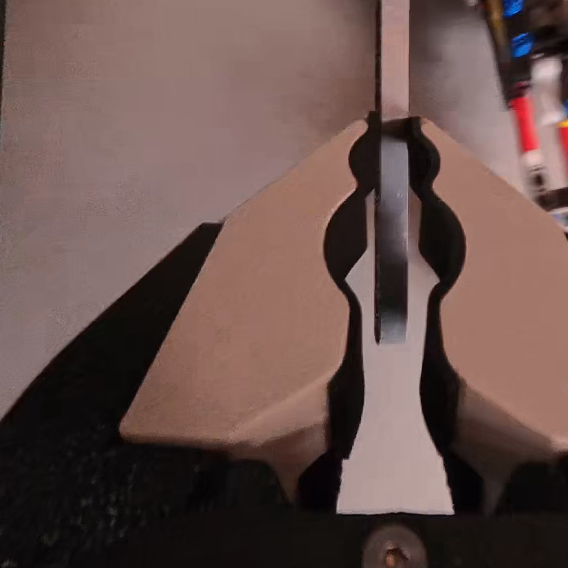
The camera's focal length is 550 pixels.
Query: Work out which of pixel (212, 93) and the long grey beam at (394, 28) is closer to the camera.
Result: the long grey beam at (394, 28)
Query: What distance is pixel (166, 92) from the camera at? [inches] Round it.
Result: approximately 11 inches
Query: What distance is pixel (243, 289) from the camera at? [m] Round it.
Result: approximately 0.09 meters
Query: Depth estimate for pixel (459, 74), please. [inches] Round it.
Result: approximately 10 inches
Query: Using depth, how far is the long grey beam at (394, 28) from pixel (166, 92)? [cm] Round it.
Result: approximately 18 centimeters
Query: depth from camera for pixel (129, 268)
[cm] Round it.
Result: approximately 30 centimeters
